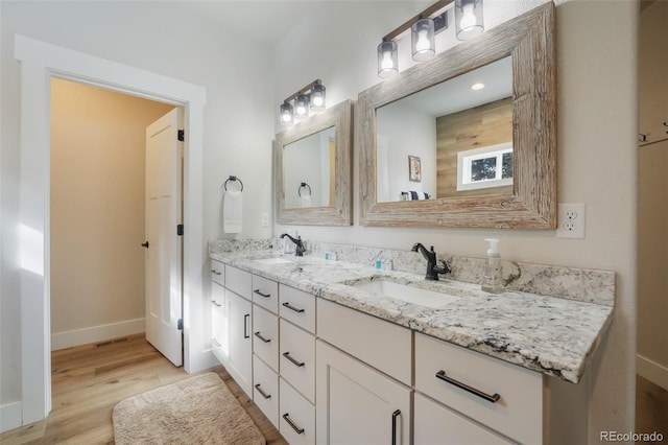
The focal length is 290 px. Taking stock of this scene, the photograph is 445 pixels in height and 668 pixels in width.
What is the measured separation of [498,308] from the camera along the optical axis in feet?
2.90

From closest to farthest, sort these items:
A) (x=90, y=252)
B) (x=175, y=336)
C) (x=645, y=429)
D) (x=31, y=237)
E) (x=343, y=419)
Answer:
(x=343, y=419) → (x=645, y=429) → (x=31, y=237) → (x=175, y=336) → (x=90, y=252)

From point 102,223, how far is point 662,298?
4.48m

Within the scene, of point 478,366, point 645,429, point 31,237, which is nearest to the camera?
point 478,366

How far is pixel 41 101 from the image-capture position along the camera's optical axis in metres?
1.66

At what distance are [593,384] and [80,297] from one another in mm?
3633

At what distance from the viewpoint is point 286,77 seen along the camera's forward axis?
2.47m

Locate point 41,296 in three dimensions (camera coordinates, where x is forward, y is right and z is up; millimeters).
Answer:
(1660, -1699, -427)

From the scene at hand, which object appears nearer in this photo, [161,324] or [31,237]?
[31,237]

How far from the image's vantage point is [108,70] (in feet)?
6.11

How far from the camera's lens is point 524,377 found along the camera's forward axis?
611mm

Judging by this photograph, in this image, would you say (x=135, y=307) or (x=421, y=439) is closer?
(x=421, y=439)

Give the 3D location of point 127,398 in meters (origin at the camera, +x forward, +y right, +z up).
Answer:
(1.84, -1.33, -1.13)

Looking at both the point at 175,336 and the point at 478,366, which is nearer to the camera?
the point at 478,366

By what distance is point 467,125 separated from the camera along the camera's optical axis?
49.7 inches

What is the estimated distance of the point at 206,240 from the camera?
226 cm

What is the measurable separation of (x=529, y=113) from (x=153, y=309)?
3.04 metres

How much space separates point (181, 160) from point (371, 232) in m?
1.61

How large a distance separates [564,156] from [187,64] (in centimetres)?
247

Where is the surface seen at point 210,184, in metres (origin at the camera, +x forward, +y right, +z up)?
(2.29, -0.99, 0.30)

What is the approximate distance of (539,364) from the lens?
1.88 ft

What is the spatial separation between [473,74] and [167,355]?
2851 mm

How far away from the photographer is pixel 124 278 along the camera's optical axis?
113 inches
